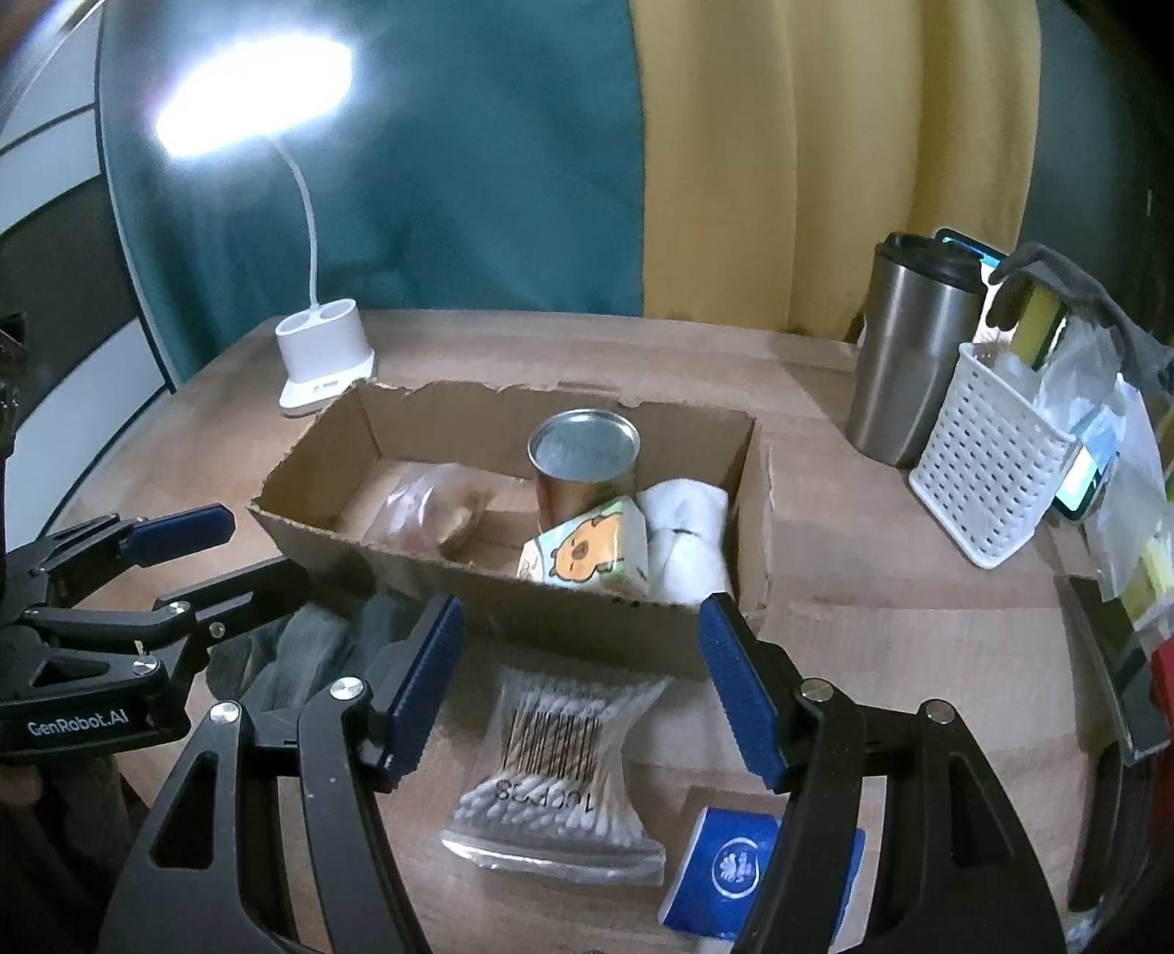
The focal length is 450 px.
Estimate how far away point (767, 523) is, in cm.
17.4
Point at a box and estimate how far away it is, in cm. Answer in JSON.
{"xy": [323, 494], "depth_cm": 25.8}
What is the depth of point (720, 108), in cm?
28.8
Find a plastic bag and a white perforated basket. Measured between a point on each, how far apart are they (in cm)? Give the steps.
Plastic bag: pixel (430, 514), depth ~ 22.0 cm
White perforated basket: pixel (963, 485), depth ~ 21.7 cm
Offset across the image ~ 32.8 cm
Depth offset = 22.0 - 21.7 = 0.3 cm
Straight-line distance = sqrt(offset across the image**2 + depth offset**2) = sqrt(32.8**2 + 0.3**2) = 32.8 cm
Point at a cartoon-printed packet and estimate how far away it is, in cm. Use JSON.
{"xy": [601, 548], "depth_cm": 18.8}
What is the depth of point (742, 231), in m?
0.379
